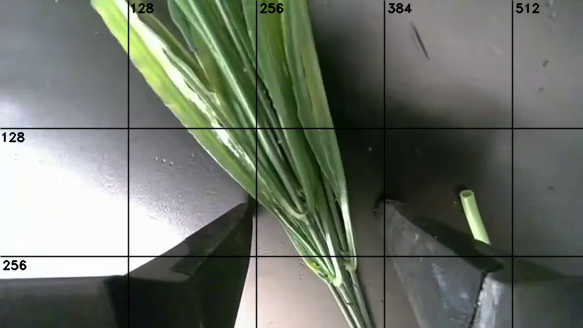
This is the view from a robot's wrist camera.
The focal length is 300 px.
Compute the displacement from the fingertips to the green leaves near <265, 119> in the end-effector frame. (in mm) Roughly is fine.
20 left; 37 up; 9 back

